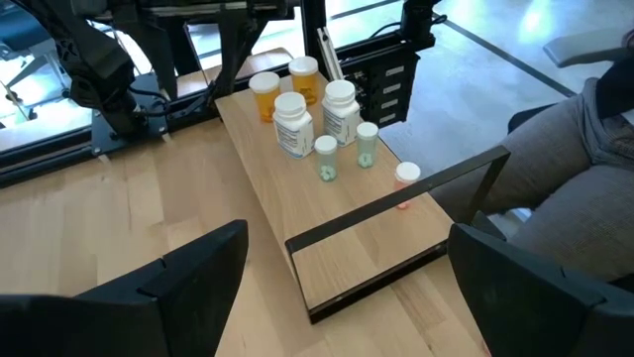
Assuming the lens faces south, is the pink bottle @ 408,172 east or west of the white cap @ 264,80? West.
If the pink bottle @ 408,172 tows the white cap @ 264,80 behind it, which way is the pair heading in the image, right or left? Right.
